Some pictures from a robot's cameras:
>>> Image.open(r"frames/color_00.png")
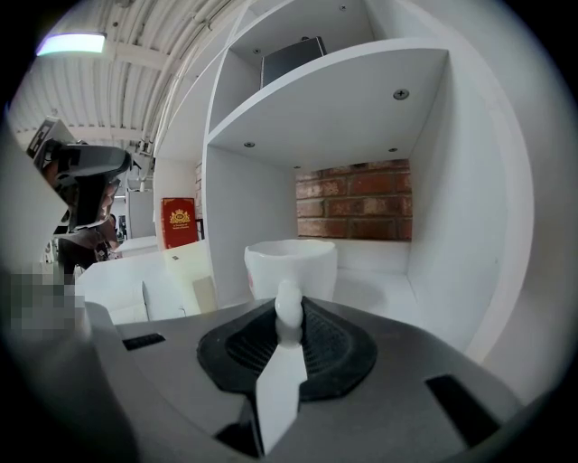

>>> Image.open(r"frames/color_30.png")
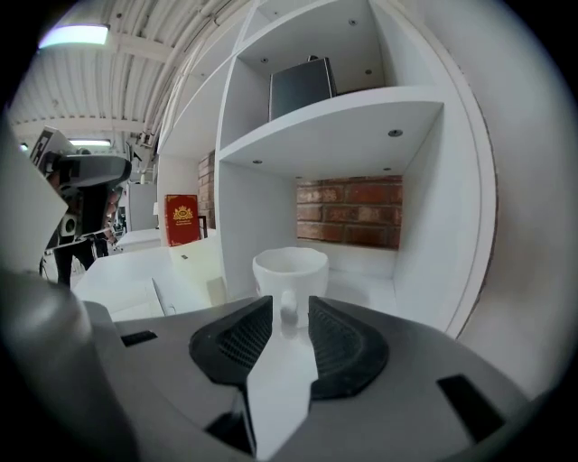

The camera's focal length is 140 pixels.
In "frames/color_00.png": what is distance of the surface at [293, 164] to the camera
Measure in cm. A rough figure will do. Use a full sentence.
The surface at [293, 164] lies at roughly 26 cm from the camera.

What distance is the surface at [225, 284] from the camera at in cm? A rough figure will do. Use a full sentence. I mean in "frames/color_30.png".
The camera is separated from the surface at [225, 284] by 21 cm.

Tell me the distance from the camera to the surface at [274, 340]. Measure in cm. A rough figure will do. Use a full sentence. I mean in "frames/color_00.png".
The estimated depth of the surface at [274, 340] from the camera is 9 cm.

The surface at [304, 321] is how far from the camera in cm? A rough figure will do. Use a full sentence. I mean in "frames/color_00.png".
The camera sees the surface at [304, 321] at a depth of 10 cm.

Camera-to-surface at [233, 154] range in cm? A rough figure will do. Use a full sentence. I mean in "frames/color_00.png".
Seen from the camera, the surface at [233, 154] lies at a depth of 19 cm.

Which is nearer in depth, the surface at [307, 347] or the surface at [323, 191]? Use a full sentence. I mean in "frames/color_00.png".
Of the surface at [307, 347] and the surface at [323, 191], the camera is closer to the surface at [307, 347].

